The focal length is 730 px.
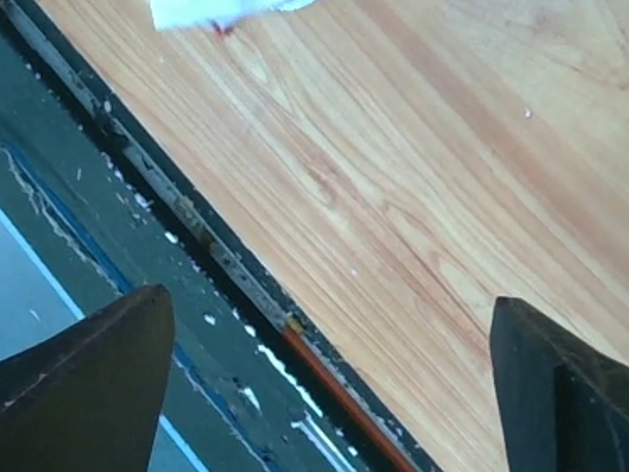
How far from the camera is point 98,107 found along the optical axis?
0.37 m

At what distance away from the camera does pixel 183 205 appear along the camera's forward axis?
353mm

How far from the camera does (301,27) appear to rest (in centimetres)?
24.5

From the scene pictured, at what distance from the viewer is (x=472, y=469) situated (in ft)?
0.90

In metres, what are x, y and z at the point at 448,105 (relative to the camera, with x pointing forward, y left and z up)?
(0.218, -0.041, 0.040)

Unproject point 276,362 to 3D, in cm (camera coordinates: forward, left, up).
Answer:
(33.4, 1.6, -5.8)

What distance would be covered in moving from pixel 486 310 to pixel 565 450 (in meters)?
0.15

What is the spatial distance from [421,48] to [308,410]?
0.592ft

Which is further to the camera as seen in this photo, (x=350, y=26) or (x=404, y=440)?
(x=404, y=440)

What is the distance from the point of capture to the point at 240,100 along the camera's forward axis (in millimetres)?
279

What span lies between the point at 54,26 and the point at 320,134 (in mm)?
184

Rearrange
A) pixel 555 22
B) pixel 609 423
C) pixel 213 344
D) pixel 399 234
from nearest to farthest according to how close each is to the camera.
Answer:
pixel 609 423 < pixel 555 22 < pixel 399 234 < pixel 213 344

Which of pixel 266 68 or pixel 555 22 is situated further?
pixel 266 68

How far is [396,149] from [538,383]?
14.3cm

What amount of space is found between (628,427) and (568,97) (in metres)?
0.14

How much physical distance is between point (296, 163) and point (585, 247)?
112 millimetres

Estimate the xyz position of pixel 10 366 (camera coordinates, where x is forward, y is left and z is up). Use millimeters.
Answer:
(102, 41, -18)

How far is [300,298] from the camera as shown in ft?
0.99

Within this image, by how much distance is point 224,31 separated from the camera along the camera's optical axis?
0.27m

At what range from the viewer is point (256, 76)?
268 millimetres

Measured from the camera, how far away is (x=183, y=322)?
0.37 meters

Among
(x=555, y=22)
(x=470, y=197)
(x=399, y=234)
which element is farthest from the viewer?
(x=399, y=234)

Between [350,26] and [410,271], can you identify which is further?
[410,271]
